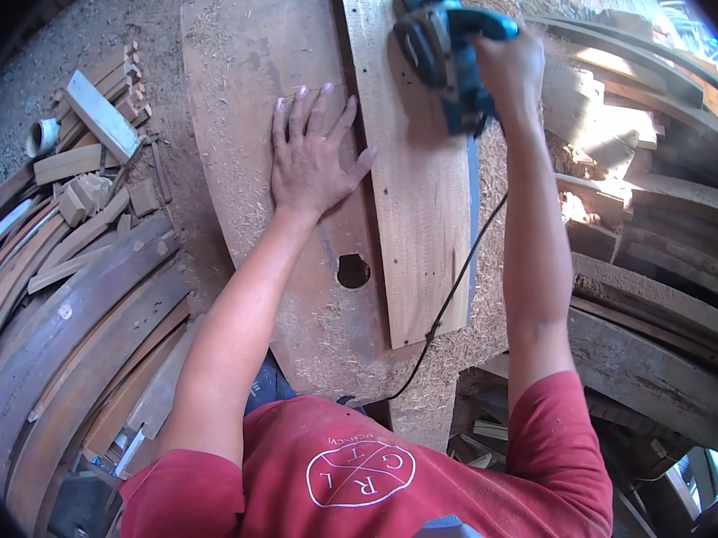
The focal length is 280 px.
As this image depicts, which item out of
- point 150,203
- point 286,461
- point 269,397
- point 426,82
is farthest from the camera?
point 150,203

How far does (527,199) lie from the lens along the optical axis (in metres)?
0.246

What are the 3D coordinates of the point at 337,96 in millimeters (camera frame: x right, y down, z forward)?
(-32, -254, 348)

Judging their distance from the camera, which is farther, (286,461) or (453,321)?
(453,321)

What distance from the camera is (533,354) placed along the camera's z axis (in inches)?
9.77

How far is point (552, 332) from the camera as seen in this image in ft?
0.816

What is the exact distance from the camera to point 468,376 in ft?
4.199

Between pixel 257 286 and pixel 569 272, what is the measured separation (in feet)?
1.169

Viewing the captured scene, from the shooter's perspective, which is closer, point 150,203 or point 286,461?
point 286,461

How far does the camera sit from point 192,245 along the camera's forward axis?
0.997 metres

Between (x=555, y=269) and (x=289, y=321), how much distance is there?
0.418 m

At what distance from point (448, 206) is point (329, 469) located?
0.400m

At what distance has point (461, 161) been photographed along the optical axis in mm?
399

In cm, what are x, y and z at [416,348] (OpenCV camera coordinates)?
(12.4, 17.0, 57.0)

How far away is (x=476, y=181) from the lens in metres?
0.418

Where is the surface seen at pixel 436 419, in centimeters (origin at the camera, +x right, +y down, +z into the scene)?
(23.8, 46.1, 73.3)

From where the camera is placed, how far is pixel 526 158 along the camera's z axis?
227 millimetres

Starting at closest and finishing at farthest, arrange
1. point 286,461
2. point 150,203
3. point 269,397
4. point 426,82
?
point 286,461, point 426,82, point 269,397, point 150,203

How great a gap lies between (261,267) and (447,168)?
0.310 metres

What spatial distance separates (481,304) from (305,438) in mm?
451

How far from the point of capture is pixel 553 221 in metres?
0.237

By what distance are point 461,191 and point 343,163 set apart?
0.194 meters
